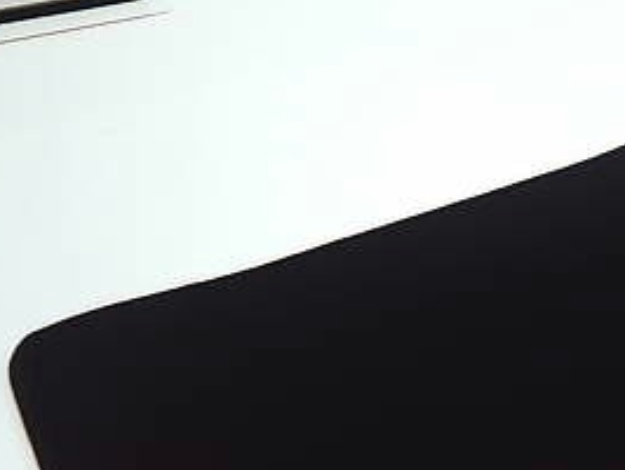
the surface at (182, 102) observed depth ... 54.0 cm
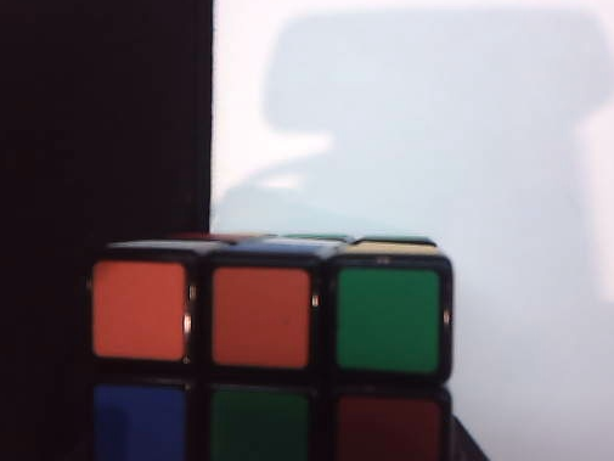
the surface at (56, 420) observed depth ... 15.4 cm
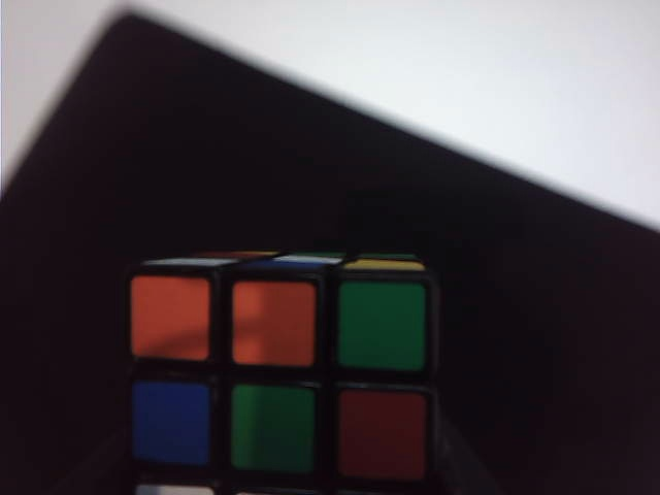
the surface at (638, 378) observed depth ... 20.5 cm
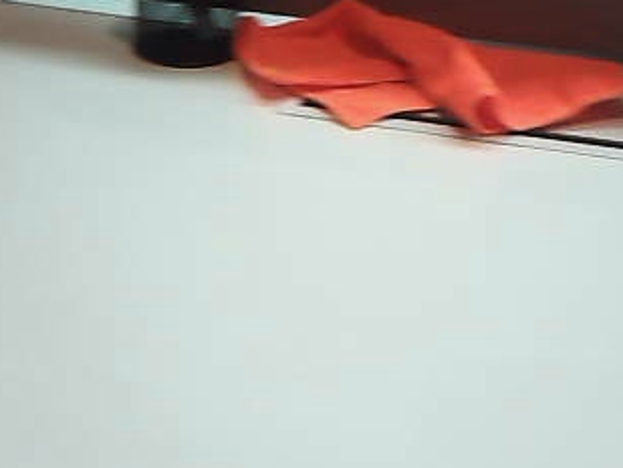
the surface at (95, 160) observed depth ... 54.0 cm
